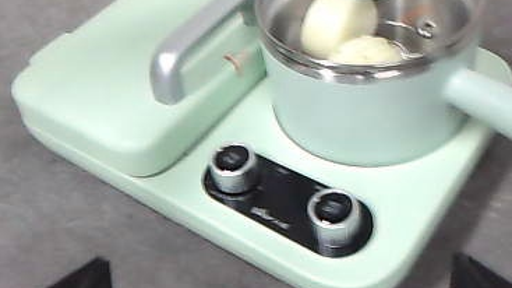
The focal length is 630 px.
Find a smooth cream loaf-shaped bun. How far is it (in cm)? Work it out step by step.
Pixel: (336, 18)
Endpoints: (305, 19), (364, 34)
Size in the image = √((364 − 305)² + (34 − 19)²) = 61 px
Physical size ≈ 4.5 cm
Depth = focal length × physical size / size in the image = 630 × 4.5 / 61 = 46.5 cm
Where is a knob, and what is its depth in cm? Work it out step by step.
Pixel: (233, 162)
Endpoints: (233, 144), (233, 193)
Size in the image = 193 − 144 = 49 px
Physical size ≈ 3.6 cm
Depth = focal length × physical size / size in the image = 630 × 3.6 / 49 = 46.3 cm
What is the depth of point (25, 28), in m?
0.74
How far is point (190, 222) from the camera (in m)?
0.45
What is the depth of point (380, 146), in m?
0.43
